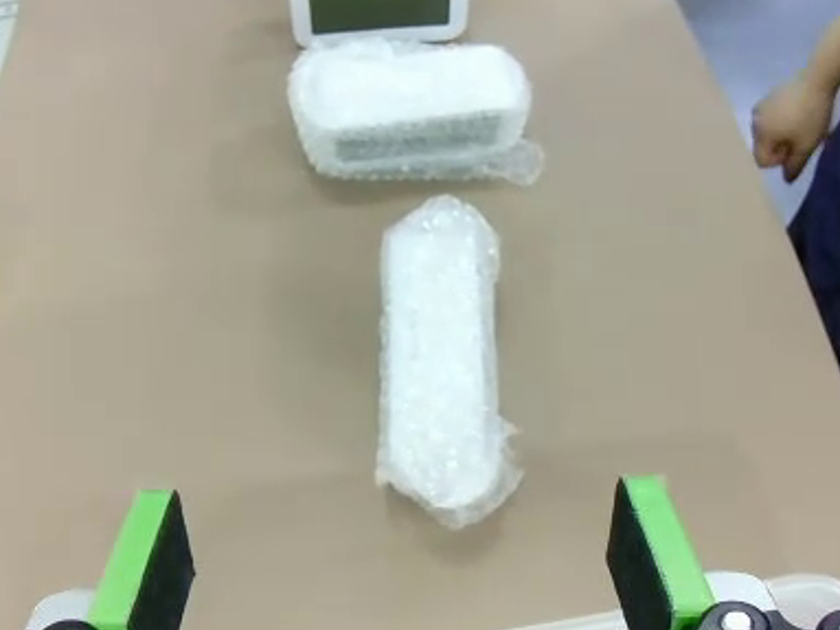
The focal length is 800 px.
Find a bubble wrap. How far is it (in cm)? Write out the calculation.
Position in the image: (382, 108)
Edges: (290, 105), (526, 113)
Span in the image = √((526 - 290)² + (113 - 105)²) = 236 px
True span ≈ 15.0 cm
Distance from the camera = focal length × true span / span in the image = 800 × 15.0 / 236 = 50.8 cm
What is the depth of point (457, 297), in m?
0.415
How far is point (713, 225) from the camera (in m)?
0.533
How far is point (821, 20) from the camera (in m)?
2.026
